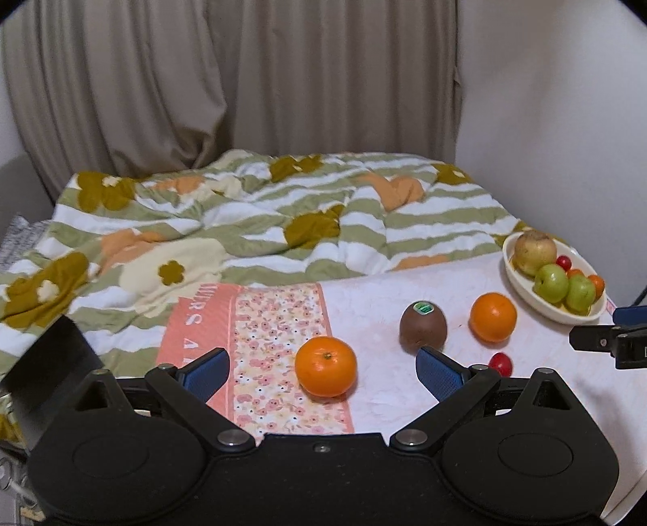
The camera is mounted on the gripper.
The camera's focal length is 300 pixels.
- Guess how far the white wall seen at column 558, row 121 is from the lens. Round it.
- 68 cm
- How far is the brown kiwi seen at column 423, row 330 from where the picture was taken? Round it.
- 29 cm
- The brown kiwi seen at column 423, row 330 and the spot at pixel column 493, row 96: distance? Round it.
- 122 cm
- Tell me how far into the scene the spot at pixel column 348, row 170 sits, measured from the camera. Round it.
- 108 cm
- Looking at this photo, would you say the spot at pixel column 207, row 148 is nearer to the camera than the spot at pixel column 410, row 146? Return a boolean.
- true
- Hey, which is nearer the camera, the spot at pixel column 493, row 96 or the spot at pixel column 338, row 127?
- the spot at pixel column 493, row 96
